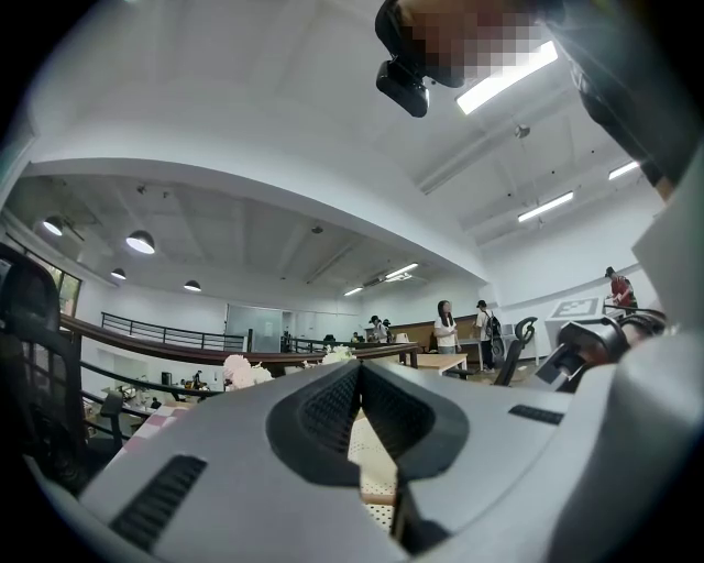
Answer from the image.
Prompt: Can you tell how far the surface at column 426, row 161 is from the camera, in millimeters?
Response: 2166 millimeters

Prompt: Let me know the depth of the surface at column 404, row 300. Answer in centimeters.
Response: 561.0 centimeters

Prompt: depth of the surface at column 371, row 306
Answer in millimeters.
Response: 6102 millimeters

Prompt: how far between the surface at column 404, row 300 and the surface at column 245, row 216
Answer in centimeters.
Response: 516.5 centimeters

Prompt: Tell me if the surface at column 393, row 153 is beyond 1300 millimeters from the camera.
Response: yes

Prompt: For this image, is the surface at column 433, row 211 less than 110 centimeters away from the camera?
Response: no

